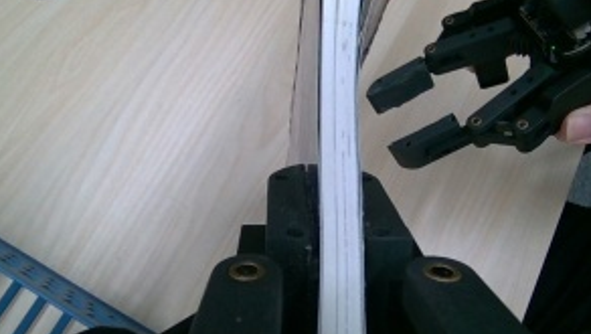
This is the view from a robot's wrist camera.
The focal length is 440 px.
Operator: In terms of distance from the camera, does point (179, 171) exceed point (411, 146)? Reply YES or NO.
Robot: YES
Operator: Please give distance of point (373, 284) from point (223, 37).
Robot: Roughly 36.6 cm in a straight line.
Operator: Need the farther of point (373, 284) and point (223, 37) from the camera.
Robot: Point (223, 37), by depth.
Operator: In terms of depth, which comes first from the camera: point (385, 126) or point (1, 249)?
Robot: Point (1, 249), it seems.
Operator: I need to know: is point (434, 181) over 90 cm from the camera? Reply YES or NO.
Robot: NO
Operator: Estimate the real-world distance between point (385, 126) and point (179, 171).
Robot: Just about 18.0 cm.
